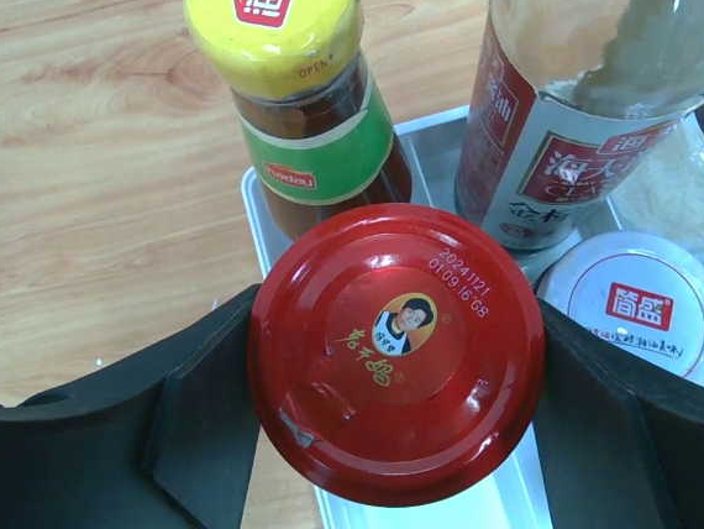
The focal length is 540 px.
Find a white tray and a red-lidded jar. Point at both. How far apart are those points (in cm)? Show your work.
White tray: pixel (504, 503), depth ≈ 24.5 cm
Red-lidded jar: pixel (395, 336), depth ≈ 11.4 cm
Offset in the image plane ≈ 11.3 cm
Depth offset = 24.5 - 11.4 = 13.1 cm
Straight-line distance = sqrt(offset in the image plane^2 + depth offset^2) = sqrt(11.3^2 + 13.1^2) = 17.3 cm
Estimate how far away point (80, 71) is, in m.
0.315
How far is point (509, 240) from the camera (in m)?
0.239
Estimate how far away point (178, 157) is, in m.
0.298
